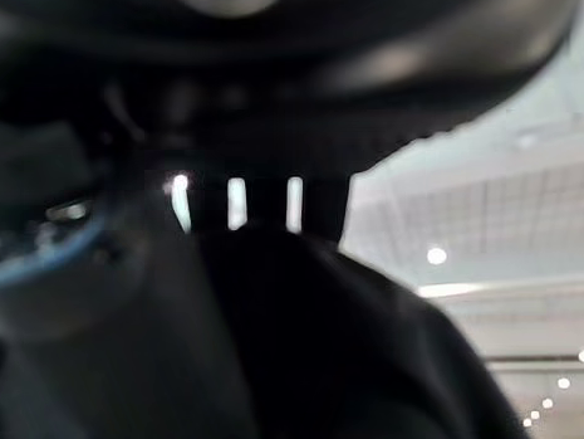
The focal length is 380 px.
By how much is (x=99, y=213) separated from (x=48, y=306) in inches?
0.75

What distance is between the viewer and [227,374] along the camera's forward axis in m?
0.079

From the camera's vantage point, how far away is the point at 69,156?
6.1 cm

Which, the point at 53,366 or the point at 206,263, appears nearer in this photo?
the point at 53,366

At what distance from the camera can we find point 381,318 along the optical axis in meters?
0.096

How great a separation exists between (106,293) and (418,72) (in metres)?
0.063

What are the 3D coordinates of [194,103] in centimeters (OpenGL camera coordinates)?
(-1.6, 1.8, -6.2)

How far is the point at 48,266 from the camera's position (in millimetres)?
61

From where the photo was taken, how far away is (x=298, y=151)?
0.073 m

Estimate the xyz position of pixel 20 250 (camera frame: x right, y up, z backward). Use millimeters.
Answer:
(-47, -5, -62)

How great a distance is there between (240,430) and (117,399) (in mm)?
28

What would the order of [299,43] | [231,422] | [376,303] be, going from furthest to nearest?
1. [376,303]
2. [231,422]
3. [299,43]

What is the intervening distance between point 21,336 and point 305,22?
0.071m

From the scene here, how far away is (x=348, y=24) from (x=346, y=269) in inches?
2.54

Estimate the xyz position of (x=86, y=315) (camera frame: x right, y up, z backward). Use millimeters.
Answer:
(-38, -17, -65)

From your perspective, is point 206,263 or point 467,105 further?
point 206,263

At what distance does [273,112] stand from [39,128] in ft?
0.123

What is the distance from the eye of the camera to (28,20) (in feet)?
0.172

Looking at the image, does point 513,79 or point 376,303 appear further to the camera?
point 376,303

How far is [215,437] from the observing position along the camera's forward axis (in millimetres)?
77

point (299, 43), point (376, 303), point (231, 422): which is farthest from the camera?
point (376, 303)

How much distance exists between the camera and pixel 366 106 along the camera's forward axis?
0.065 m

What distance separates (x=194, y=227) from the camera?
5.28 inches
